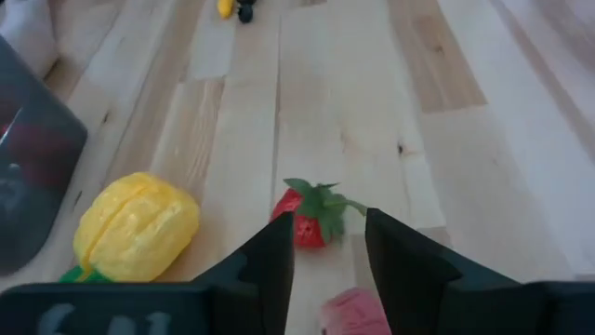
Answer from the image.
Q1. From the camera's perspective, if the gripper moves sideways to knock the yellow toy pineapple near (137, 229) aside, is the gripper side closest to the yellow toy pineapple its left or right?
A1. left

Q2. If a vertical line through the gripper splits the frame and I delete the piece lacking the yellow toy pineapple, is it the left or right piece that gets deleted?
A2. right

